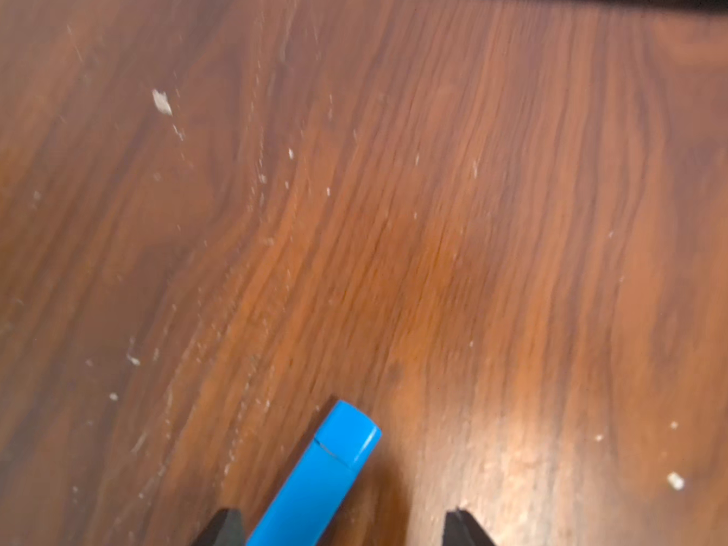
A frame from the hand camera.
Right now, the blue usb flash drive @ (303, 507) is 1.9 cm from the gripper tips.
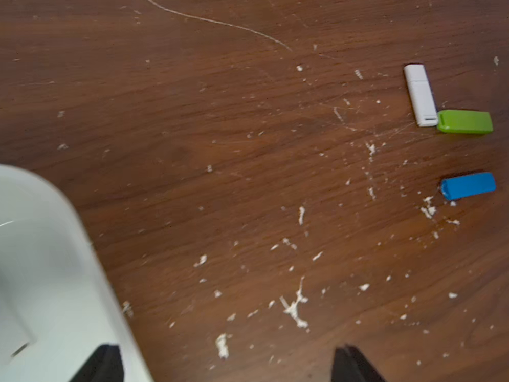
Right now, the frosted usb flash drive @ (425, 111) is 30.1 cm from the gripper tips.
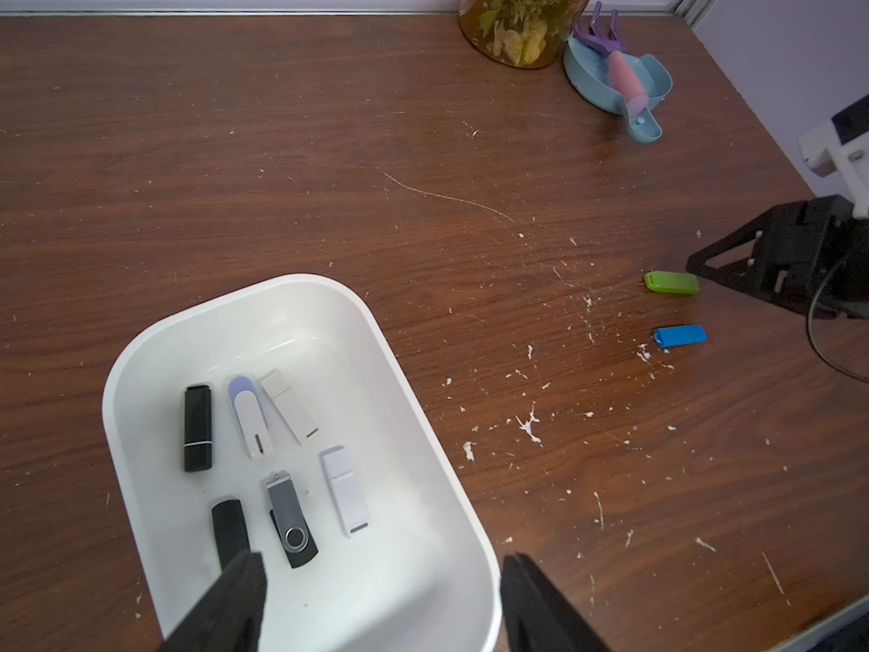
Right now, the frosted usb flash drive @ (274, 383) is 20.7 cm from the gripper tips.
